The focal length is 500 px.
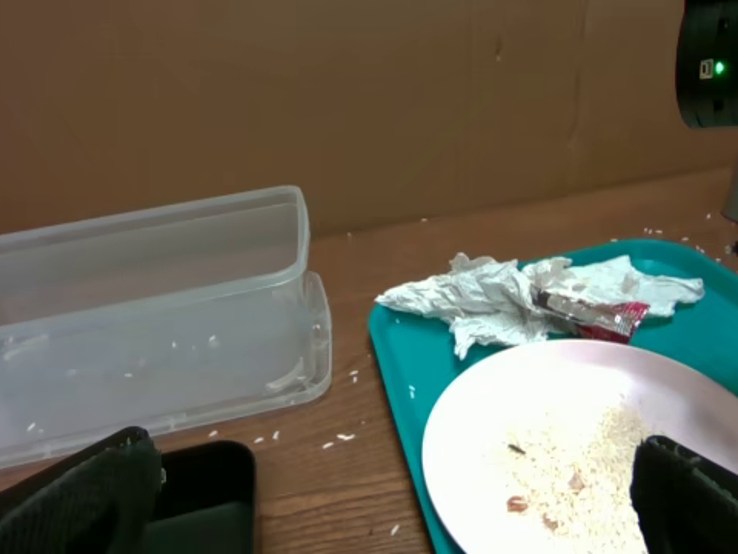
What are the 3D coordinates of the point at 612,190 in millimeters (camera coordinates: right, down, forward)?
(312, -111, 620)

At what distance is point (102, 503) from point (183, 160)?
530mm

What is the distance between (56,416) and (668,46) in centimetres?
70.5

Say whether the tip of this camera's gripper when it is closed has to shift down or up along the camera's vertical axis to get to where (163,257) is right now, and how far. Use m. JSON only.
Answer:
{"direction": "up", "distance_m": 0.052}

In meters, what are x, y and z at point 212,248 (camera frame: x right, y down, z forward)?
(-0.142, -0.026, 0.464)

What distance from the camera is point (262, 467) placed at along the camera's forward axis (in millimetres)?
318

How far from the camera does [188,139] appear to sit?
0.549 metres

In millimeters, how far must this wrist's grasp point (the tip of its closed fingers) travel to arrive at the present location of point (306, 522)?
213

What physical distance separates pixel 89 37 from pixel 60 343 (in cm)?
33.3

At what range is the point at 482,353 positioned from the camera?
1.210ft

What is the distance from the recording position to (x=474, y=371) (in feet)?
1.059

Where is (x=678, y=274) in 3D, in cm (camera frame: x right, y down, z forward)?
(27.4, -0.2, 42.4)

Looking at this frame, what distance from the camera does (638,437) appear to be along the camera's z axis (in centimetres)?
27.7

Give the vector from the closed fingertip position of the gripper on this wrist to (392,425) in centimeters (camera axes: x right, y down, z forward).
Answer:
(1.2, 6.4, 23.6)

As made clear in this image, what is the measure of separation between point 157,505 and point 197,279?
0.757 ft

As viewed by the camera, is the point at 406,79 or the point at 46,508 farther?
the point at 406,79

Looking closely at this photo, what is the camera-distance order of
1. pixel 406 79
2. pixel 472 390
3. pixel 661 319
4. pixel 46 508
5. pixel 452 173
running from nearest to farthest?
pixel 46 508, pixel 472 390, pixel 661 319, pixel 406 79, pixel 452 173

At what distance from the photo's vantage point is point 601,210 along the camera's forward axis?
57.4 centimetres

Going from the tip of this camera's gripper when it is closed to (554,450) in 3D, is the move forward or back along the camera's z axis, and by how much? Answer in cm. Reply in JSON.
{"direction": "forward", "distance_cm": 18.4}

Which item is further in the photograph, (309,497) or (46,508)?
(309,497)

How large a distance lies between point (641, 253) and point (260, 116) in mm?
413

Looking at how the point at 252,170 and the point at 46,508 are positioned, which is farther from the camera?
the point at 252,170

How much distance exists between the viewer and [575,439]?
28.3 centimetres

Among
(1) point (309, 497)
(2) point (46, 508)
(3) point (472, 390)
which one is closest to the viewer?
(2) point (46, 508)

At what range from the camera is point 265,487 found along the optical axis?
0.303 metres

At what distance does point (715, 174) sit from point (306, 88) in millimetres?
526

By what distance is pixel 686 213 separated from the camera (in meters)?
0.540
